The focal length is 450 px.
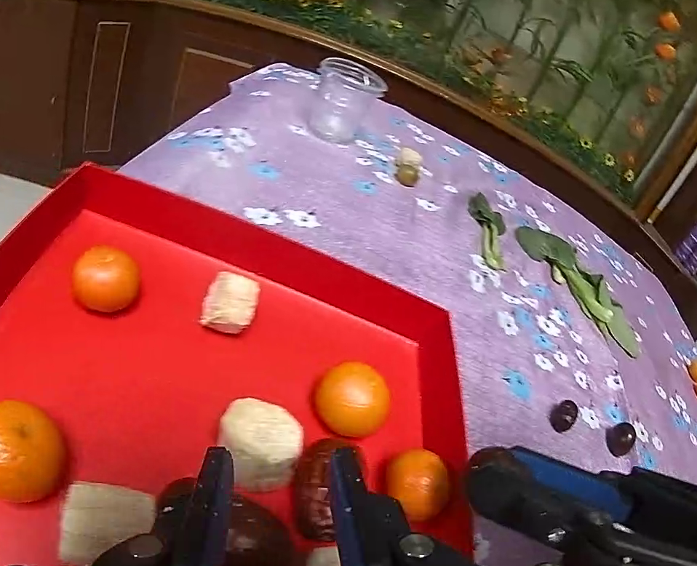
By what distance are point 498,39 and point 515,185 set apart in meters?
0.842

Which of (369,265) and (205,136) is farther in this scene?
(205,136)

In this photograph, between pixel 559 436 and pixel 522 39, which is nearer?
pixel 559 436

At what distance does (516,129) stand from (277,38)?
0.782 m

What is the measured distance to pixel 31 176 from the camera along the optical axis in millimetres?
1299

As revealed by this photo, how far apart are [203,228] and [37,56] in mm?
1375

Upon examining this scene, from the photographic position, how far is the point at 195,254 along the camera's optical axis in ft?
0.817

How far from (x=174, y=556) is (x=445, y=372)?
19.7cm

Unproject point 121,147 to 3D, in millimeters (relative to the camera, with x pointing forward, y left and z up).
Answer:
(1408, 789, 514)

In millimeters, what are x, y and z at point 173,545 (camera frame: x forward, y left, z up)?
(69, 32, -49)

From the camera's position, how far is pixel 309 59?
1.223 metres

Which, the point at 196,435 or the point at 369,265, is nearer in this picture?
the point at 196,435

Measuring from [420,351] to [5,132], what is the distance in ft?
5.411

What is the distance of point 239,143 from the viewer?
39.0 cm

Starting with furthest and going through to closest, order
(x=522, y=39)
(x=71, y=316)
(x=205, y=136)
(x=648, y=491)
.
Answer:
(x=522, y=39), (x=205, y=136), (x=71, y=316), (x=648, y=491)

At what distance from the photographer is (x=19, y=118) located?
3.807 feet

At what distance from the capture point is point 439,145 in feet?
2.171

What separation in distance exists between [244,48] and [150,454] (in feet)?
4.361

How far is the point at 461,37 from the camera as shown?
1233 millimetres

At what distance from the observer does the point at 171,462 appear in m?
0.159

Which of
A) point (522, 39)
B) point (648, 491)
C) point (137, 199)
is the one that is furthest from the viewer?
point (522, 39)

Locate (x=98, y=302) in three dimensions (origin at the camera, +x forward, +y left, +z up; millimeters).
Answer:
(180, 113, -6)

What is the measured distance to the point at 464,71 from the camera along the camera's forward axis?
4.219 ft
